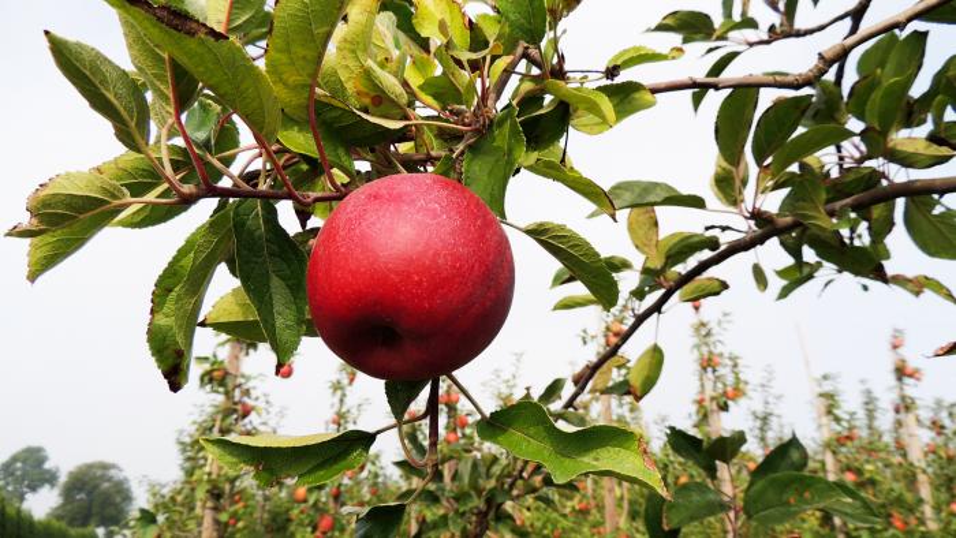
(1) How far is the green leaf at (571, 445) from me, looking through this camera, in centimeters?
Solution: ~30.7 cm
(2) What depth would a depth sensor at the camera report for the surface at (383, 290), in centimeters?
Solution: ~30.1 cm
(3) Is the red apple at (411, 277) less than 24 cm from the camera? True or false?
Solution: false
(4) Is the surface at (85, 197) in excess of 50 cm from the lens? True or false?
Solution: false
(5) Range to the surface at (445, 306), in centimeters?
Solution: ~30.1 cm
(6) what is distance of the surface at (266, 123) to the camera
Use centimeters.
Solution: ~30.4 cm
